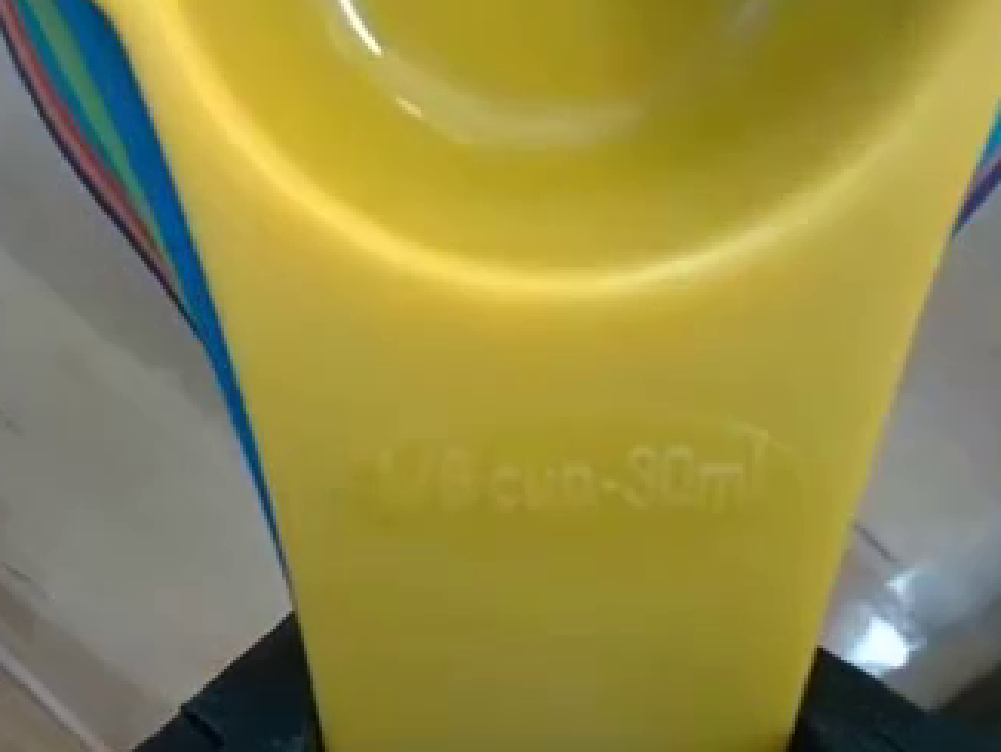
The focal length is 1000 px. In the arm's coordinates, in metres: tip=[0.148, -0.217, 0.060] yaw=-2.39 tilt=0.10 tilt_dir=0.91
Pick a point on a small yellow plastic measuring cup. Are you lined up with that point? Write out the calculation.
Small yellow plastic measuring cup: pixel (572, 130)
Going straight down, the gripper lands at: (512, 623)
Gap right in the image ~ 0.002 m
Gap up in the image ~ 0.053 m
Image right, in the arm's axes = (cos(yaw), sin(yaw)) = (cos(-2.39), sin(-2.39)) = (-0.731, -0.683)
Image up, in the arm's axes = (-sin(yaw), cos(yaw)) = (0.683, -0.731)
Move = gap right * image right + gap up * image up = 0.002 * (-0.731, -0.683) + 0.053 * (0.683, -0.731) = (0.035, -0.040) m
New position = tip + move = (0.148, -0.217) + (0.035, -0.040) = (0.183, -0.257) m
Distance to move = sqrt(0.035**2 + (-0.040)**2) = 0.053 m
Lined up (within 0.02 m)? 0.053 >= 0.02, so no
